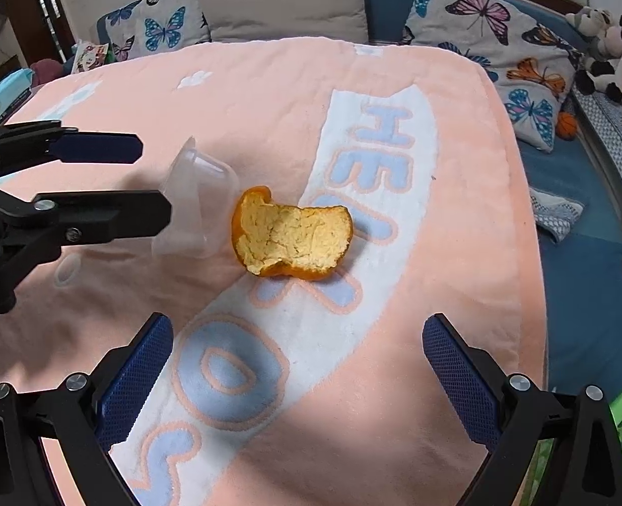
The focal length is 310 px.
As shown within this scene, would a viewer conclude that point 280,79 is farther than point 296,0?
No

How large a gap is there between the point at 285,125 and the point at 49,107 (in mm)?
496

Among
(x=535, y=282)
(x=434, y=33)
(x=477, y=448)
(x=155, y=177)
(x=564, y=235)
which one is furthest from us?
(x=434, y=33)

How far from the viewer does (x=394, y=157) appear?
0.686ft

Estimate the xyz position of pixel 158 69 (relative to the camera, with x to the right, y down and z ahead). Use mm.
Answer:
(-219, -261, 351)

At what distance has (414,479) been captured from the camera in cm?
10.1

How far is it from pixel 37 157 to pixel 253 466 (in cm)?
19.0

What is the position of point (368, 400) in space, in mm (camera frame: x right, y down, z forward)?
(26, 65, 124)

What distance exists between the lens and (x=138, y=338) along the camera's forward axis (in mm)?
87

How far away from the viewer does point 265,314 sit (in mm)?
151

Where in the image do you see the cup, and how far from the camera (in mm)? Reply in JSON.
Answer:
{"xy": [198, 206], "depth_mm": 133}

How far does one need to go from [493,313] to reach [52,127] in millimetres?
271

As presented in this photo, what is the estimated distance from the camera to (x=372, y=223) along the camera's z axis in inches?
6.99

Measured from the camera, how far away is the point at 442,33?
690 mm

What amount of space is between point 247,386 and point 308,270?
2.44 inches

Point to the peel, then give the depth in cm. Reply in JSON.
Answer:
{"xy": [292, 239], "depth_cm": 15.6}

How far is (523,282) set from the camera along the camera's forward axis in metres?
0.15

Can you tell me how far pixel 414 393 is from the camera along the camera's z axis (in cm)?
12.3

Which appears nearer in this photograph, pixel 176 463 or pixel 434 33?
pixel 176 463
